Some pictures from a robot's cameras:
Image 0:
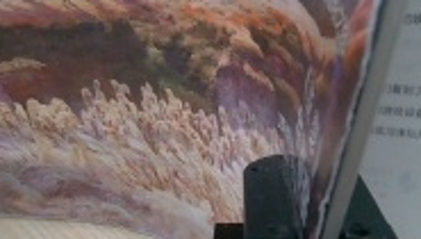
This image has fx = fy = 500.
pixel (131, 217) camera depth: 17.7 cm
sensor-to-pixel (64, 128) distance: 15.2 cm
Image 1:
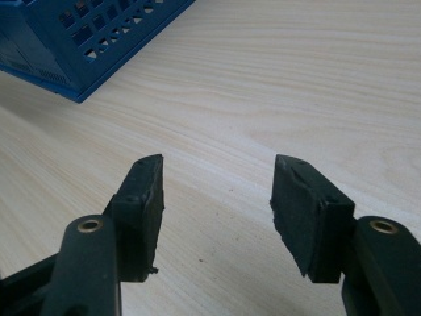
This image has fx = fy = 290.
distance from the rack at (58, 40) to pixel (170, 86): 10.6 cm
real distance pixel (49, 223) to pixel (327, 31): 26.5 cm
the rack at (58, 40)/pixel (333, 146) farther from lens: the rack at (58, 40)
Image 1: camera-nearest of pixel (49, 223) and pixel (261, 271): pixel (261, 271)
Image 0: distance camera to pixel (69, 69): 12.5 cm
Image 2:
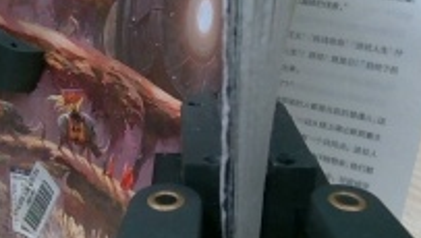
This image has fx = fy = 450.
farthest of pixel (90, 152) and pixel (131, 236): pixel (90, 152)
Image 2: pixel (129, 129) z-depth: 17.2 cm
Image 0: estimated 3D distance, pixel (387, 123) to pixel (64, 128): 9.5 cm
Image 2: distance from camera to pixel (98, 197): 18.8 cm
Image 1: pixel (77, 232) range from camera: 6.4 cm
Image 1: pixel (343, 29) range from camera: 24.0 cm
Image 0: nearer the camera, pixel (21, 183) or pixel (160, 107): pixel (160, 107)
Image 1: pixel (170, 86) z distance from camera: 25.4 cm
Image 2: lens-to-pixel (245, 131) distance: 6.8 cm
